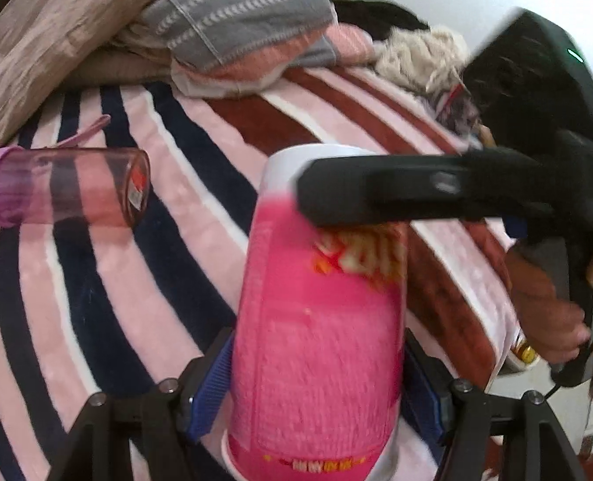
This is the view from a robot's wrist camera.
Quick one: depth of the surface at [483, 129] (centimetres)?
The camera is 51.5 centimetres from the surface at [483, 129].

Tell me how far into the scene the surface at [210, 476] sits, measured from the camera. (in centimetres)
It's about 9.6 centimetres away.

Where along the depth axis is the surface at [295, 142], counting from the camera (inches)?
Roughly 10.6 inches from the viewpoint.

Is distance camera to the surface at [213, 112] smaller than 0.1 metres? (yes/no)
No.

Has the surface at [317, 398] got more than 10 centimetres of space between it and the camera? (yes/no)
No.

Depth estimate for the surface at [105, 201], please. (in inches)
Maybe 6.1 inches.

